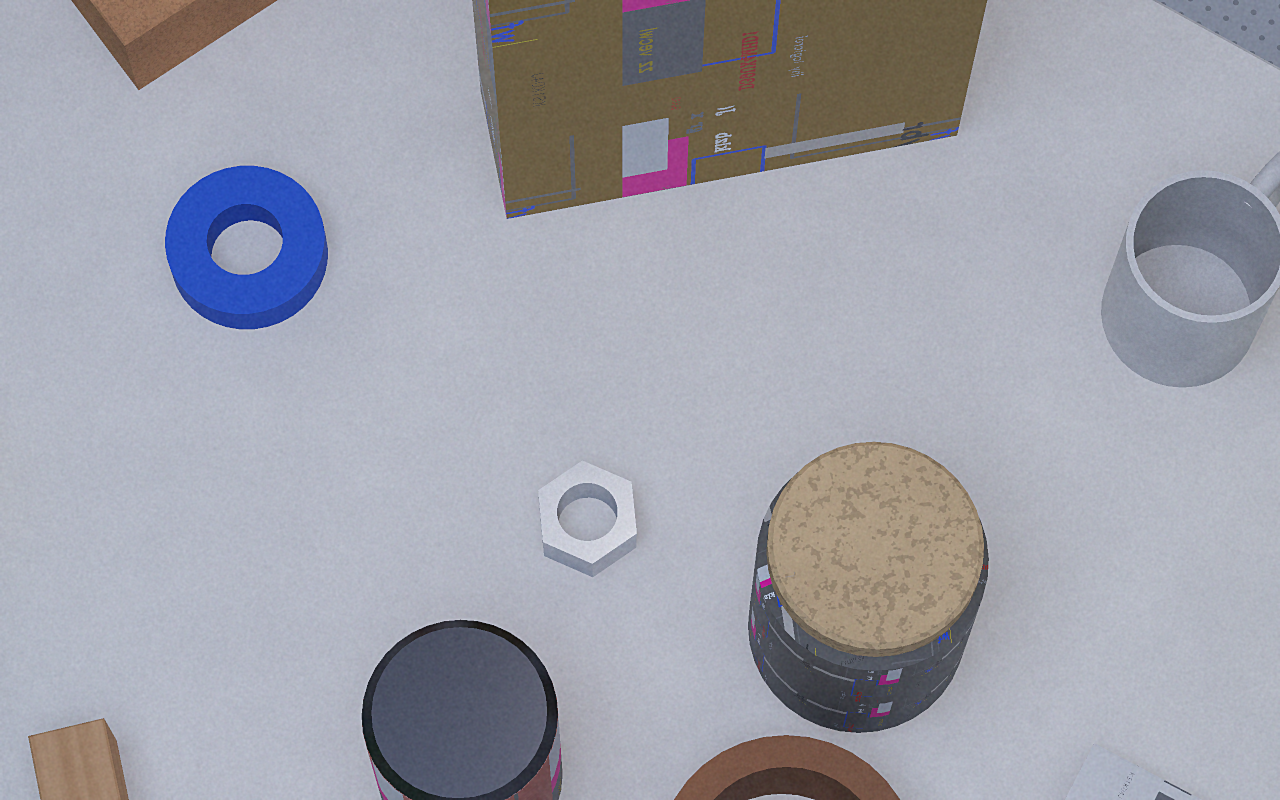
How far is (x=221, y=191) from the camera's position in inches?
59.47

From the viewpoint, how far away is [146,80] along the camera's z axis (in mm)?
1542

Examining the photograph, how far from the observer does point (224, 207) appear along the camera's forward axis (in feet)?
4.948

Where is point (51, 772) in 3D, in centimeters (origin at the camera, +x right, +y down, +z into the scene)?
(-23.2, 14.7, 140.9)

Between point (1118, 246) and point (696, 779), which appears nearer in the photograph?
point (696, 779)

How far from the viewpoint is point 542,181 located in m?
1.495

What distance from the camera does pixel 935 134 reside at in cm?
153.4

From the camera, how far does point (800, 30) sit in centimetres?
140.3

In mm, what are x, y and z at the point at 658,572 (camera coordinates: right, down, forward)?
(8, 71, 1477)

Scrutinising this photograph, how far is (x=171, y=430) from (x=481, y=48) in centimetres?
20.8

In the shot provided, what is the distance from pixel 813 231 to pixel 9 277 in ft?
1.122

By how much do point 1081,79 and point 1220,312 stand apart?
12.2 cm

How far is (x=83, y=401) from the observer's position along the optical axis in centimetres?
150.0

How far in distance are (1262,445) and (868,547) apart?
0.755ft

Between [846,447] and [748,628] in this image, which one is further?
[748,628]

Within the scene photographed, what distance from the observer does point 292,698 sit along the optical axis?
4.787 ft
